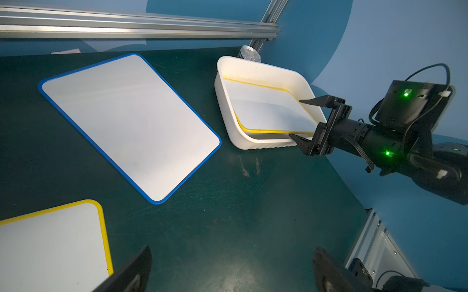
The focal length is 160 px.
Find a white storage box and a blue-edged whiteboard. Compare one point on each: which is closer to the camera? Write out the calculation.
White storage box: pixel (241, 70), depth ≈ 46.0 cm
Blue-edged whiteboard: pixel (116, 99), depth ≈ 33.1 cm
Compare the depths: 33.1 < 46.0
Closer to the camera: blue-edged whiteboard
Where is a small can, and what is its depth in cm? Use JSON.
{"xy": [247, 53], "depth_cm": 48.6}
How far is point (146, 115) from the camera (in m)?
0.346
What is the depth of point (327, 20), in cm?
47.4
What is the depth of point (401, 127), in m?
0.236
